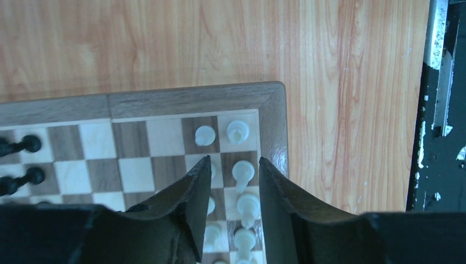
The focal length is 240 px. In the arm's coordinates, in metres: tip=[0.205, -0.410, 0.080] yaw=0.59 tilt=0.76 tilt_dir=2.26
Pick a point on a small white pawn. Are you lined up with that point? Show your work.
Small white pawn: pixel (243, 170)
Where the gripper would land if it went straight down: (240, 147)
Offset right in the image ≈ 0.003 m
Offset up in the image ≈ -0.017 m
Image right, in the arm's axes = (cos(yaw), sin(yaw)) = (cos(0.59), sin(0.59)) = (0.831, 0.556)
Image up, in the arm's axes = (-sin(yaw), cos(yaw)) = (-0.556, 0.831)
Move = offset right * image right + offset up * image up = 0.003 * (0.831, 0.556) + (-0.017) * (-0.556, 0.831) = (0.012, -0.012) m
Goal = tip + move = (0.205, -0.410) + (0.012, -0.012) = (0.217, -0.422) m
Length of the move = sqrt(0.012^2 + (-0.012)^2) = 0.017 m
Lined up (within 0.02 m)? 0.017 < 0.02, so yes
